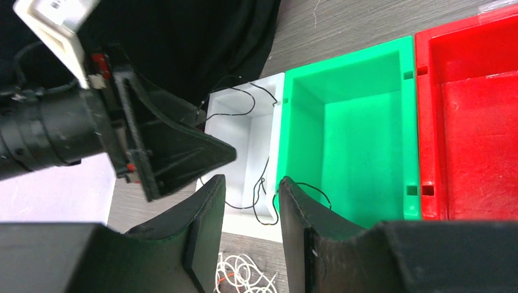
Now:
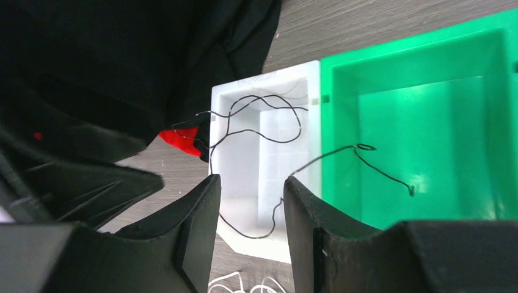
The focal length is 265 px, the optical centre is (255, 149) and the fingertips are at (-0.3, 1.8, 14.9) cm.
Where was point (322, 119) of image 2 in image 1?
[282, 116]
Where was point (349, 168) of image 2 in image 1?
[307, 158]
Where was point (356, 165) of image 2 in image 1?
[318, 158]
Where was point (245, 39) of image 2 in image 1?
[244, 60]
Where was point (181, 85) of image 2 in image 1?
[190, 94]
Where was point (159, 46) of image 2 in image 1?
[172, 62]
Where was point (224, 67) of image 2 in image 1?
[226, 81]
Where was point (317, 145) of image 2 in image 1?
[278, 137]
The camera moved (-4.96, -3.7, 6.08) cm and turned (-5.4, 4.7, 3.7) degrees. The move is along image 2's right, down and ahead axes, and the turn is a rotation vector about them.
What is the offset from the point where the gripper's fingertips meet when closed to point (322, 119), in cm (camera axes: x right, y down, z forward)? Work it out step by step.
Same point in image 1: (282, 116)
Lens distortion: small
Without the rotation = (282, 116) rotated by (5.4, -4.7, -3.7) degrees = (257, 89)
Parallax in x = 257 - 322 = -65 px
Pixels from centre = 257 - 255 = 2 px
Depth = (focal length * move right - pixels from centre * move ahead) / parallax = (265 * (-4.96) - 2 * 6.08) / (-65) = (-1314.4 - 12.16) / (-65) = -1326.56 / (-65) = 20.4 cm
Right of the camera = (x - centre x) * depth / focal length = (322 - 255) * 20.4 / 265 = 5.2 cm
Down from the camera = (y - centre y) * depth / focal length = (119 - 149) * 20.4 / 265 = -2.3 cm
Offset = (right, down, depth) - fingertips = (5.2, -2.3, 20.4) - (-0.3, 1.8, 14.9) = (5.5, -4.1, 5.5) cm
If I closed now, would that point be between the fingertips? no
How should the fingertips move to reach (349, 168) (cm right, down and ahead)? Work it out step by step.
Same point in image 1: (307, 158)
Lens distortion: small
Without the rotation = (307, 158) rotated by (5.4, -4.7, -3.7) degrees = (284, 130)
Parallax in x = 284 - 349 = -65 px
Pixels from centre = 284 - 255 = 29 px
Depth = (focal length * move right - pixels from centre * move ahead) / parallax = (265 * (-4.96) - 29 * 6.08) / (-65) = (-1314.4 - 176.32) / (-65) = -1490.72 / (-65) = 22.9 cm
Right of the camera = (x - centre x) * depth / focal length = (349 - 255) * 22.9 / 265 = 8.1 cm
Down from the camera = (y - centre y) * depth / focal length = (168 - 149) * 22.9 / 265 = 1.6 cm
Offset = (right, down, depth) - fingertips = (8.1, 1.6, 22.9) - (-0.3, 1.8, 14.9) = (8.4, -0.2, 8.0) cm
If I closed now, would that point be between the fingertips? no
